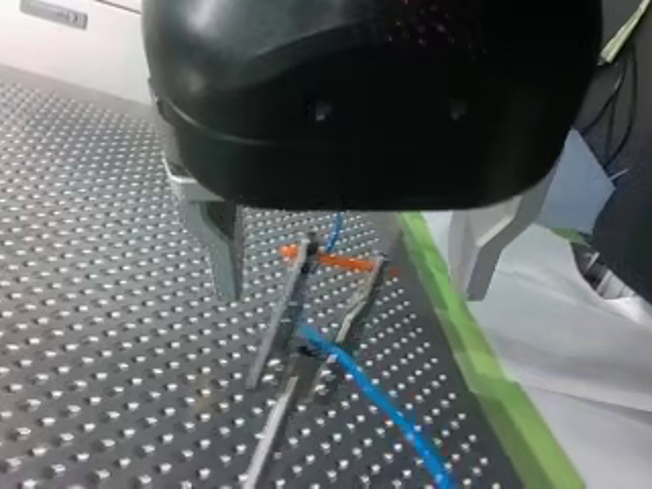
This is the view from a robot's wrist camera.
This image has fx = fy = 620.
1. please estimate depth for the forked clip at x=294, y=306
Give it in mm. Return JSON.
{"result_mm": 202}
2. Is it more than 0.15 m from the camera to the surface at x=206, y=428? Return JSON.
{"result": true}
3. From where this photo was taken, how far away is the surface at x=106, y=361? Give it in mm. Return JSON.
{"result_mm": 356}
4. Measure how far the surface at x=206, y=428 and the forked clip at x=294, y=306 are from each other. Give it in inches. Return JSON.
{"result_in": 7}
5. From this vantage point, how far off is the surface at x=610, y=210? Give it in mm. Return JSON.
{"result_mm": 915}
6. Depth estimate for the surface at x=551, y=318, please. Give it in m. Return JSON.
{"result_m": 0.65}
